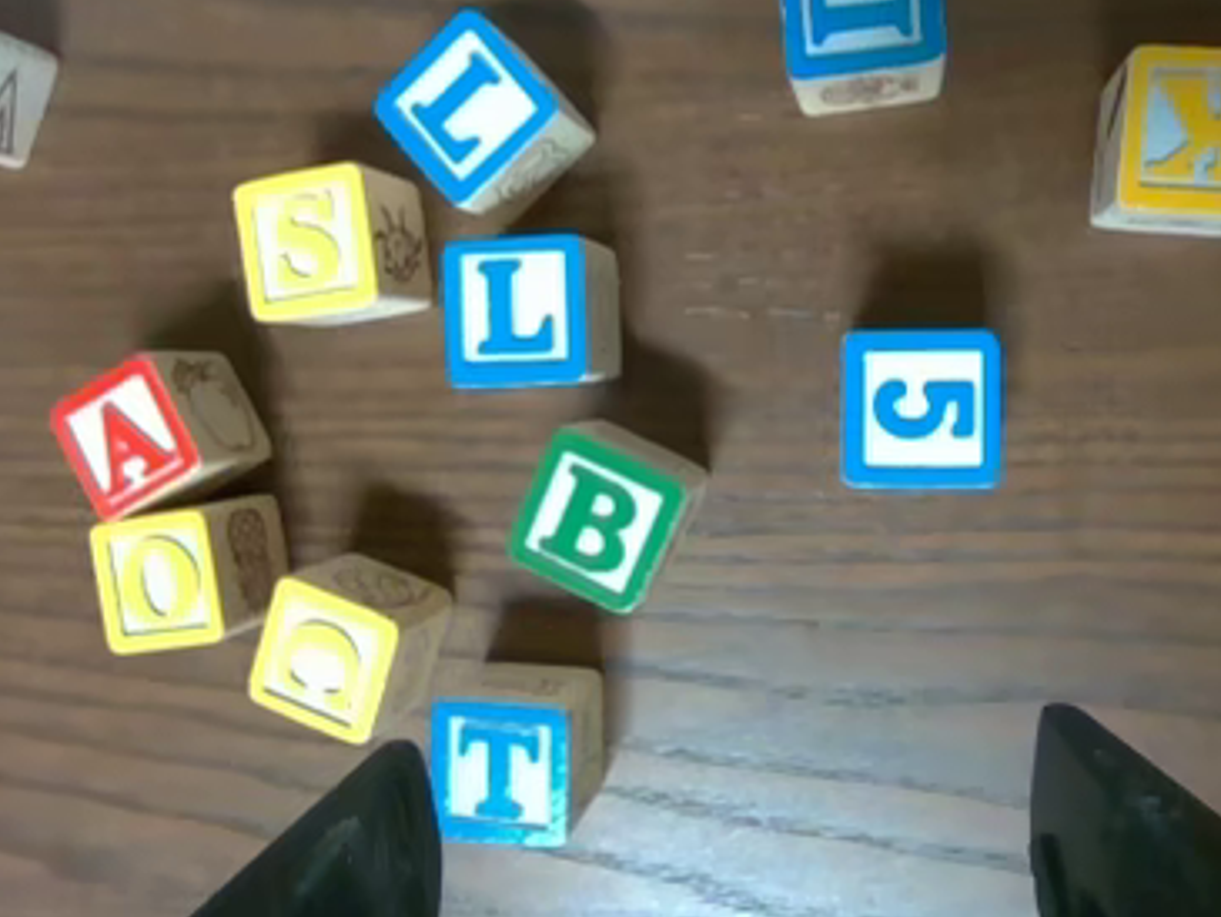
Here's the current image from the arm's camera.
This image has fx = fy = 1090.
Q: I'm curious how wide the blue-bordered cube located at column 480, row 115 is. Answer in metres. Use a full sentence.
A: A grasp on the blue-bordered cube located at column 480, row 115 requires a jaw opening of about 0.037 metres.
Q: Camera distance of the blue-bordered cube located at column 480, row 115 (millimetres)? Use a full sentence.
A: The range from the camera to the blue-bordered cube located at column 480, row 115 is 222 millimetres.
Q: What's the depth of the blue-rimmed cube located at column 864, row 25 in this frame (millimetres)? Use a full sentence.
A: The camera is separated from the blue-rimmed cube located at column 864, row 25 by 208 millimetres.
